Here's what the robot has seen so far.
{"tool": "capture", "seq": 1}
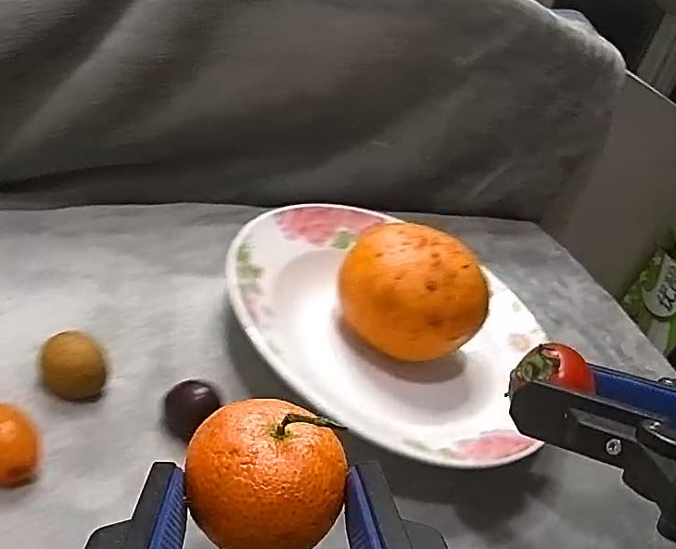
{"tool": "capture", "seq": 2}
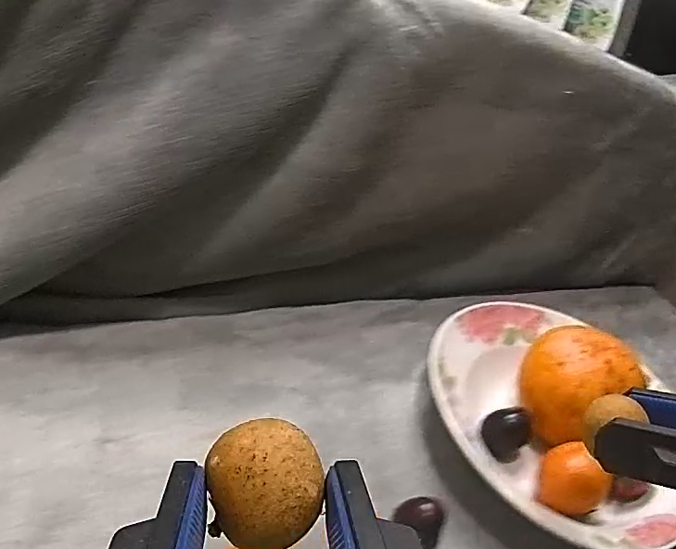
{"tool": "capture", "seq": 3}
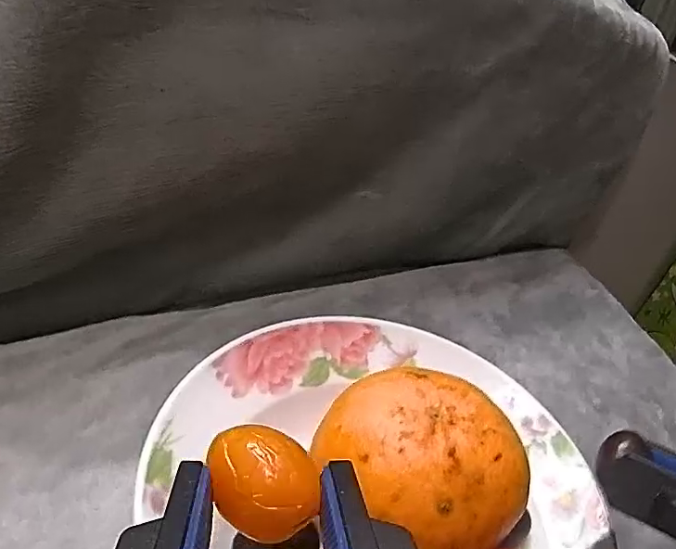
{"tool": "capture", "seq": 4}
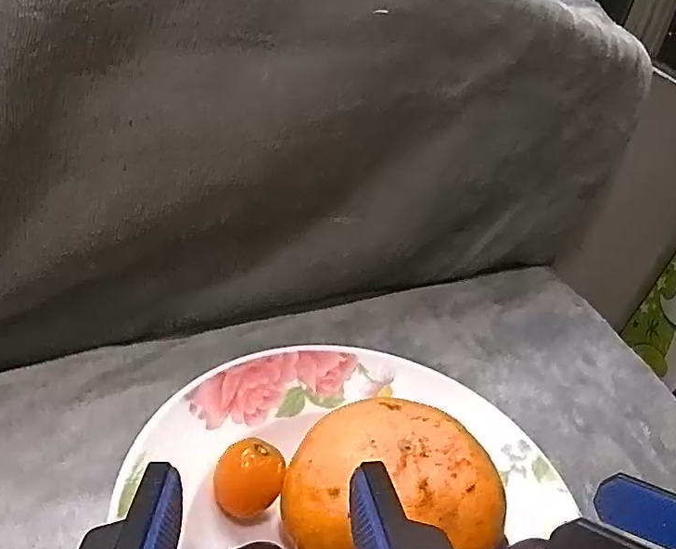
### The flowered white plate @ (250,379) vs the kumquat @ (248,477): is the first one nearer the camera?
no

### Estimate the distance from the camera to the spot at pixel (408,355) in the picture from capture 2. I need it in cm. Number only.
32.5

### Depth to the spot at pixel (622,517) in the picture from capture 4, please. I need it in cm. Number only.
17.3

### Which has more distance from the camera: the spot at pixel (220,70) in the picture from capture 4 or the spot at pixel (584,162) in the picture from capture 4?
spot at pixel (584,162) in the picture from capture 4

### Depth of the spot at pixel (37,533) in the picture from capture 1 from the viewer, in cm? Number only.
14.7

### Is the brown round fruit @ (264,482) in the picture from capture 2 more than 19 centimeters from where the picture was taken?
no

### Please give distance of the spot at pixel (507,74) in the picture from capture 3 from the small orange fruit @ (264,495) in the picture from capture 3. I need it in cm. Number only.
24.7

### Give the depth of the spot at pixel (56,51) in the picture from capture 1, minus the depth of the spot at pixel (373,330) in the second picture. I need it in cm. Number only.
-9.9

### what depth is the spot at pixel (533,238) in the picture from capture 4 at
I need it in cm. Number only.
39.3

